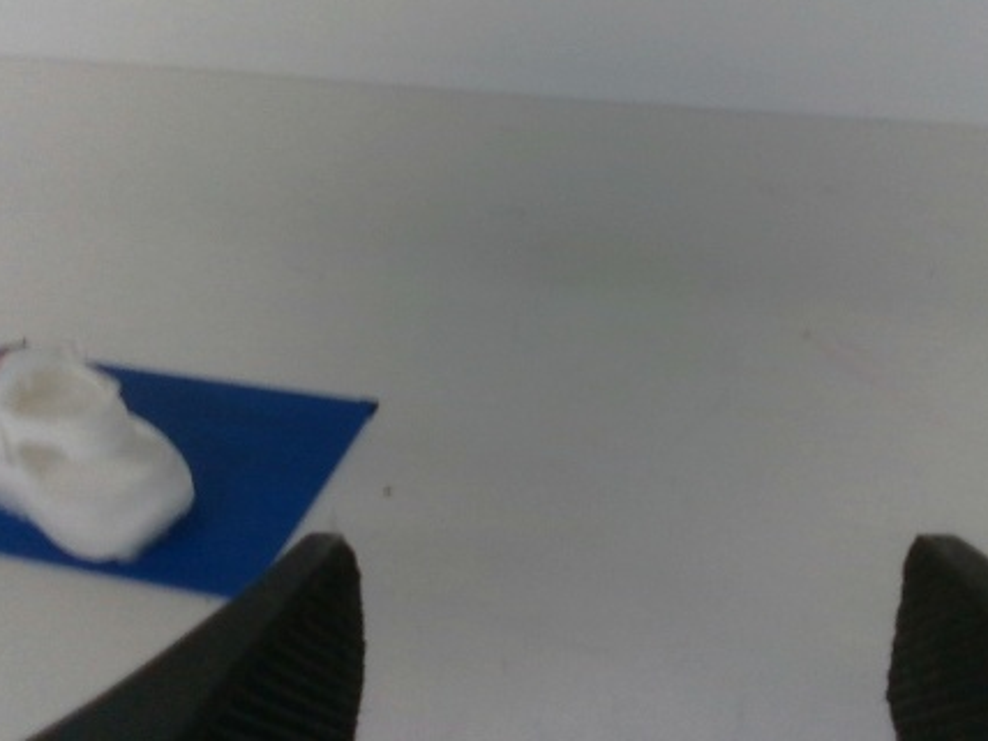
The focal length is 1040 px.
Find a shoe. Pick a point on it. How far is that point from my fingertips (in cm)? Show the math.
Where the fingertips would meet: at (625, 611), depth ≈ 11.9 cm
Shoe: at (54, 458), depth ≈ 32.9 cm
Ahead = object depth - fingertip depth = 32.9 - 11.9 = 21.0 cm
Right of the fingertips ≈ -16.7 cm
Down from the fingertips ≈ 0.8 cm
Straight-line distance = √(ahead² + right² + down²) = √(21.0² + (-16.7)² + 0.8²) = 26.8 cm
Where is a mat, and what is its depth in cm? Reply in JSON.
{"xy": [266, 465], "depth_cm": 37.6}
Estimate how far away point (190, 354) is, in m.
0.435
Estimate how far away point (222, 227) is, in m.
0.522
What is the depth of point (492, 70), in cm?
64.1
